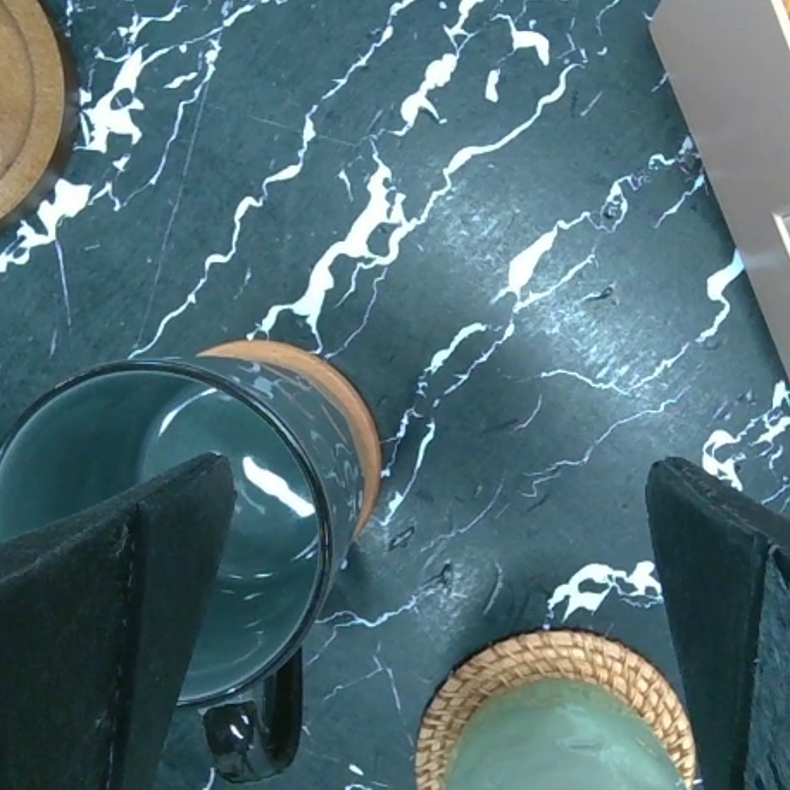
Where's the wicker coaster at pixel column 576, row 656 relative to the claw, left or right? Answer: right
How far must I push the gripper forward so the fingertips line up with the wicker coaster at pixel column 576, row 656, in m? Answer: 0.019 meters
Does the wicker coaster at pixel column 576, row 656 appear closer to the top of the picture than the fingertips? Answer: no
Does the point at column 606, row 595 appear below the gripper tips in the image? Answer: yes
